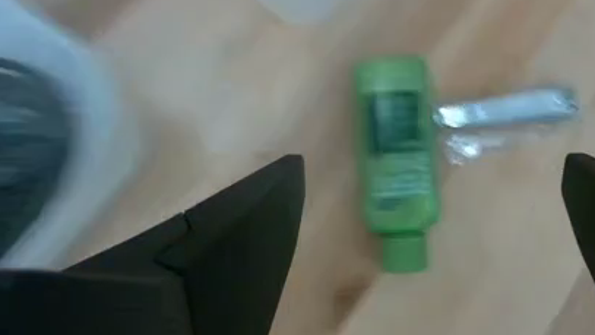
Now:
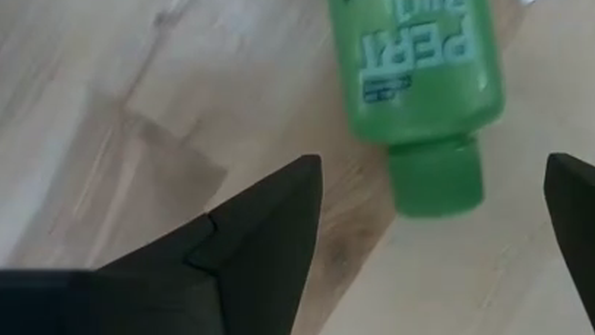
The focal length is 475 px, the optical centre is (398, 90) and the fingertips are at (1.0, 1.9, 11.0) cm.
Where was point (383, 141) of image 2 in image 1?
[381, 230]
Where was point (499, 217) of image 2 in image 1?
[438, 281]
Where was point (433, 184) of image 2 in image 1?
[404, 254]
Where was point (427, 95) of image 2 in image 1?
[406, 208]
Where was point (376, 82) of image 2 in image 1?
[384, 200]
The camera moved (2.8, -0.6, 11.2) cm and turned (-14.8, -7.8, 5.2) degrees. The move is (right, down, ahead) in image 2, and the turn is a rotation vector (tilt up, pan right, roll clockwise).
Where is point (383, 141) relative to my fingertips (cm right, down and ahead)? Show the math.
Same point in image 1: (381, 230)
Lens distortion: small
Without the rotation = (381, 230) rotated by (14.8, 7.8, -5.2) degrees = (452, 102)
Shift in x = 452 - 383 = 69 px
Pixels from centre = 452 - 398 = 54 px
Depth = (focal length * move right - pixels from centre * move ahead) / shift = (475 * 2.8 - 54 * 11.2) / 69 = (1330 - 604.8) / 69 = 725.2 / 69 = 10.5 cm
Right of the camera = (x - centre x) * depth / focal length = (383 - 398) * 10.5 / 475 = -0.3 cm
Down from the camera = (y - centre y) * depth / focal length = (141 - 90) * 10.5 / 475 = 1.1 cm
From the fingertips = (right, down, depth) - fingertips = (-0.3, 1.1, 10.5) - (1.0, 1.9, 11.0) = (-1.3, -0.8, -0.5) cm
Between the fingers? yes
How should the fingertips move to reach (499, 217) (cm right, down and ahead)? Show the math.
Same point in image 1: (438, 281)
Lens distortion: small
Without the rotation = (438, 281) rotated by (14.8, 7.8, -5.2) degrees = (511, 145)
Shift in y = 145 - 217 = -72 px
Pixels from centre = 145 - 90 = 55 px
Depth = (focal length * move down - pixels from centre * move ahead) / shift = (475 * (-0.6) - 55 * 11.2) / (-72) = (-285 - 616) / (-72) = -901 / (-72) = 12.5 cm
Right of the camera = (x - centre x) * depth / focal length = (499 - 398) * 12.5 / 475 = 2.7 cm
Down from the camera = (y - centre y) * depth / focal length = (217 - 90) * 12.5 / 475 = 3.3 cm
From the fingertips = (right, down, depth) - fingertips = (2.7, 3.3, 12.5) - (1.0, 1.9, 11.0) = (1.7, 1.4, 1.5) cm
Between the fingers? no
